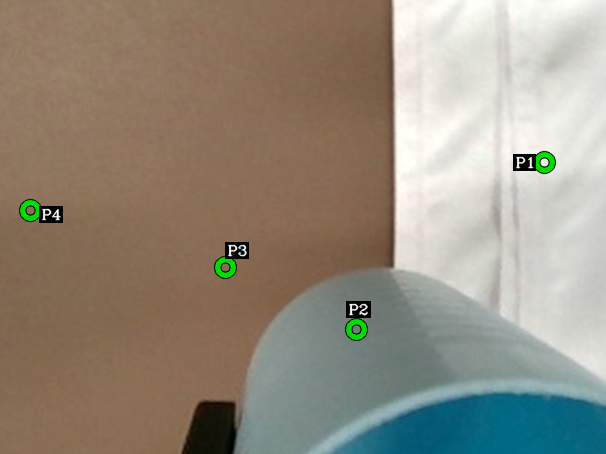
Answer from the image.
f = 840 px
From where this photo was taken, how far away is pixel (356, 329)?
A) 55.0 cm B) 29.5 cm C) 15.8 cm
C
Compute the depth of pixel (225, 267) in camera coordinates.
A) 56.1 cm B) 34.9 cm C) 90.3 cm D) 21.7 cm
B
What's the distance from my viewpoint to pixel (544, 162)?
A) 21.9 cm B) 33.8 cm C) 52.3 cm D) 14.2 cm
B
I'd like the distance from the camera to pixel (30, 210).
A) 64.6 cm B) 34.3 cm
B
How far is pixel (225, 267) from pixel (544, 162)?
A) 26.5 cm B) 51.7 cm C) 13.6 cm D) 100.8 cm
C
